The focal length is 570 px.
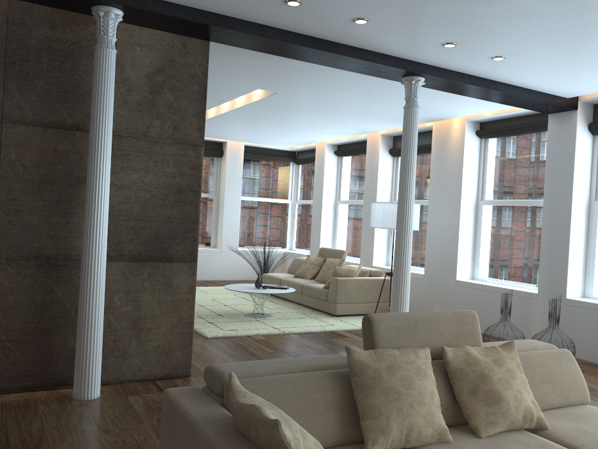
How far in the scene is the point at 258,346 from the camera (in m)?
6.22

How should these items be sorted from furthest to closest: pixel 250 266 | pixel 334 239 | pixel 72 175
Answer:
pixel 250 266 → pixel 334 239 → pixel 72 175

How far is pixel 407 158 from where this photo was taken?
5.61m

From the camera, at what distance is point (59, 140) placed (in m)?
4.33

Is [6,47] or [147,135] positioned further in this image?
[147,135]

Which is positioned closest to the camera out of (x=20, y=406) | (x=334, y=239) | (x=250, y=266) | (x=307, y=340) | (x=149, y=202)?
(x=20, y=406)

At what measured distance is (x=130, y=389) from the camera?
4483 millimetres

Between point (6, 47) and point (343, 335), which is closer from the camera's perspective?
point (6, 47)

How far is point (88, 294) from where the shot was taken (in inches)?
165

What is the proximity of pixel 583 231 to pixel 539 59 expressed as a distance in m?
2.57

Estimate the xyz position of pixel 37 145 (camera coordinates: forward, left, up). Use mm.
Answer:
(4265, 1958, 594)

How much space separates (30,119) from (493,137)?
6.17m

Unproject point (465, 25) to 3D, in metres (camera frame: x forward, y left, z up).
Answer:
(4.38, -1.29, 1.54)

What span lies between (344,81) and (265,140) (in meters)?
5.38

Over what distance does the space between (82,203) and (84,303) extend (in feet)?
2.58

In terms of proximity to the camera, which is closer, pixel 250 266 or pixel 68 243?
pixel 68 243

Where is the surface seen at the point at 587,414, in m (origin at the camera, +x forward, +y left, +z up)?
(3.26, -1.67, -1.10)

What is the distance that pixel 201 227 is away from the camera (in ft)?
40.4

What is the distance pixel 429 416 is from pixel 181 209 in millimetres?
2864

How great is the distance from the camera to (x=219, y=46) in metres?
5.32

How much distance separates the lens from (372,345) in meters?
2.92

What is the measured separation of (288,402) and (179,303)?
2483 millimetres

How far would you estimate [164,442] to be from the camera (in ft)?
8.50
